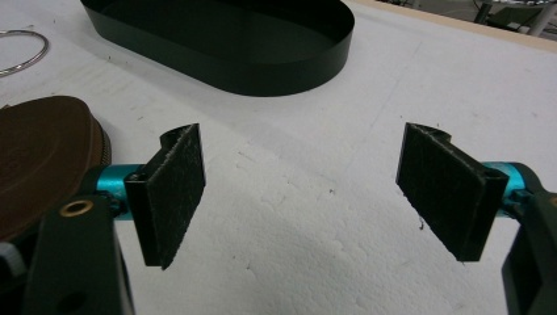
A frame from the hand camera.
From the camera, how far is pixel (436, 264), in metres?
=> 0.134 metres.
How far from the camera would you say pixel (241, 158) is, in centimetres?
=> 18.1 centimetres.
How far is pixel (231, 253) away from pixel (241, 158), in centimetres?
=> 6.2 centimetres.
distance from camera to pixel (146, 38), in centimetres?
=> 24.3 centimetres.
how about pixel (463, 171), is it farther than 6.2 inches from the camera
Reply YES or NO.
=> NO.
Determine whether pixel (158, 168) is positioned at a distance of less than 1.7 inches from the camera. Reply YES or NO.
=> NO.
